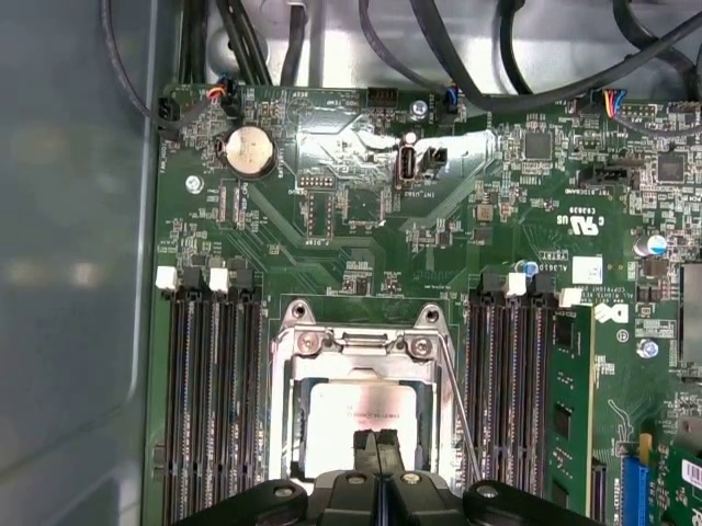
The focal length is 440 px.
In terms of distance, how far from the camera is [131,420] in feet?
0.57

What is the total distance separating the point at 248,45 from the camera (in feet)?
0.65

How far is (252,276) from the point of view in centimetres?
16.9

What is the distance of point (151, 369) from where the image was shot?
0.18 m

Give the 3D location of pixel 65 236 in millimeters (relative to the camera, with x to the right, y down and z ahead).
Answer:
(-87, -10, 132)

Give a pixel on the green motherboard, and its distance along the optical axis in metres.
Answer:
(329, 236), 0.185 metres

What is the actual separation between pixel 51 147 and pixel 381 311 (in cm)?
12.8

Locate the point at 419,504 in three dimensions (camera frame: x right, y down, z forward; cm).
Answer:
(1.5, 5.2, 9.5)

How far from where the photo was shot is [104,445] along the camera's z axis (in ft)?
0.52

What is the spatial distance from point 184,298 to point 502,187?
14.1 cm

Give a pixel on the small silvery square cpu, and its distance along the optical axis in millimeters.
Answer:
(352, 406), 175 millimeters

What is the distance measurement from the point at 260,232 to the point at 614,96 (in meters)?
0.15

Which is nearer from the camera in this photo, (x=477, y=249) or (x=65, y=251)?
(x=65, y=251)

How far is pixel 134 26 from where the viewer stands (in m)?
0.17

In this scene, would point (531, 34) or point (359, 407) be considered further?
point (531, 34)

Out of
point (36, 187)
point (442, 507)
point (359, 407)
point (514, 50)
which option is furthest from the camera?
point (514, 50)

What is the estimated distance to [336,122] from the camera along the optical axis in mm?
187

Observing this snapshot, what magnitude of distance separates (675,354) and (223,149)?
21.0 centimetres

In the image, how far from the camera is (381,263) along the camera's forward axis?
0.607 ft
